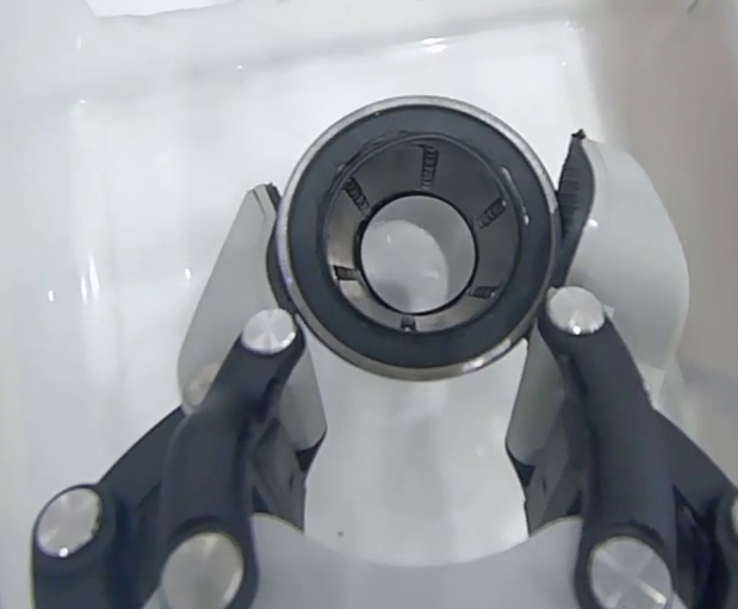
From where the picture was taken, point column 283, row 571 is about 67 millimetres away.
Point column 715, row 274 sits 134 millimetres from the camera.
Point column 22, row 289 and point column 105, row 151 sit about 48 millimetres from each other.
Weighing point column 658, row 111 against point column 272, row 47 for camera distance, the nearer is point column 658, row 111.
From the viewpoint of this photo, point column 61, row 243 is 187 millimetres away.
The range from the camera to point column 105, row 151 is 185 millimetres.
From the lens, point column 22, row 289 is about 188 millimetres away.
